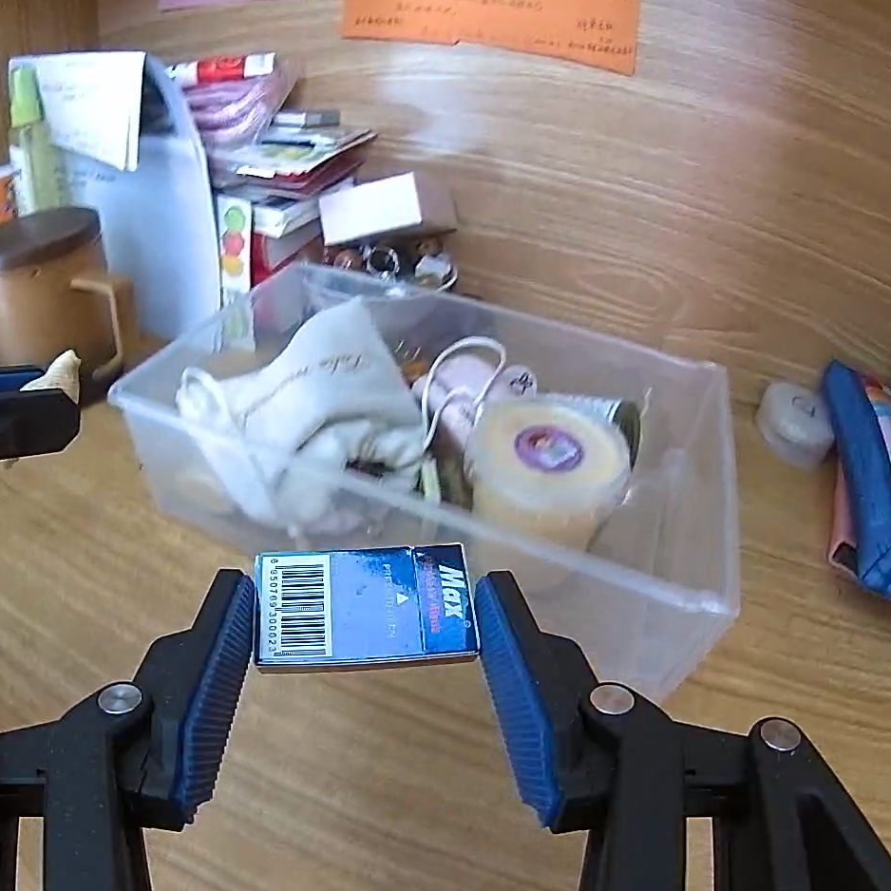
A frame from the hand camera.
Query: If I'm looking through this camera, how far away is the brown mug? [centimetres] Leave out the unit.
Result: 29.8
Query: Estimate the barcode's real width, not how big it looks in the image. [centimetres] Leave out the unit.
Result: 1.3
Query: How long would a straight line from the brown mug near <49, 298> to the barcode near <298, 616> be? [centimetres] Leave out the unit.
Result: 27.1
